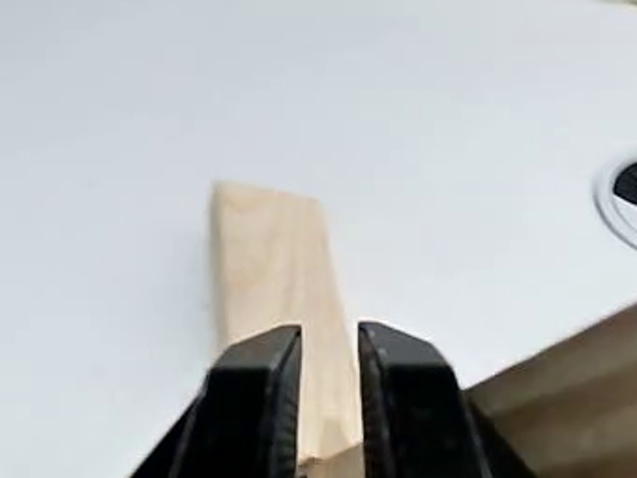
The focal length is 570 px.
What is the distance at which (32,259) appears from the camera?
197mm

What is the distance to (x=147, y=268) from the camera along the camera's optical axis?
19.4 centimetres

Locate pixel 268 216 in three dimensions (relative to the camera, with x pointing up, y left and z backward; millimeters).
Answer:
(7, 17, -197)

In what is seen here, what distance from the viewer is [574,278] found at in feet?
0.612

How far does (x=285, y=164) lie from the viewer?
0.225 m

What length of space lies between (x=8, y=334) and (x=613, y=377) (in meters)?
0.176

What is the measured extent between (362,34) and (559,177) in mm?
118

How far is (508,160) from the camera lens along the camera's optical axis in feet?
0.729

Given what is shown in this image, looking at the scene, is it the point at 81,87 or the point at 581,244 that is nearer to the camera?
the point at 581,244

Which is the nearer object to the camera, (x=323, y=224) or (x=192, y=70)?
(x=323, y=224)

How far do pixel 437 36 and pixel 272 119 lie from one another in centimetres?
9.2

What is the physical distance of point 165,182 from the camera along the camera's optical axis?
0.220 metres

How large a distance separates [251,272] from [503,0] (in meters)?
0.201

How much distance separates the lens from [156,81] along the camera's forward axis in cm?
26.0

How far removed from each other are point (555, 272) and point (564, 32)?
13.9cm

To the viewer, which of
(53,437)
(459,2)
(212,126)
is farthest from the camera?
(459,2)

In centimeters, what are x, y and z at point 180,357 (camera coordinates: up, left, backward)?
(-3.7, 4.2, -17.3)

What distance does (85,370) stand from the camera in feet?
0.559

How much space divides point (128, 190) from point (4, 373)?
0.260ft

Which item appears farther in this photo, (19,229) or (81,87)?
(81,87)

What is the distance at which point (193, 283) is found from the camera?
19.0 cm

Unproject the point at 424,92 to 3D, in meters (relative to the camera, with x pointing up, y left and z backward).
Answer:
(0.061, -0.045, -0.249)

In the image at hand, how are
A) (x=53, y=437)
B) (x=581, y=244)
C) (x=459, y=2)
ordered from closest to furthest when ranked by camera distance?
1. (x=53, y=437)
2. (x=581, y=244)
3. (x=459, y=2)
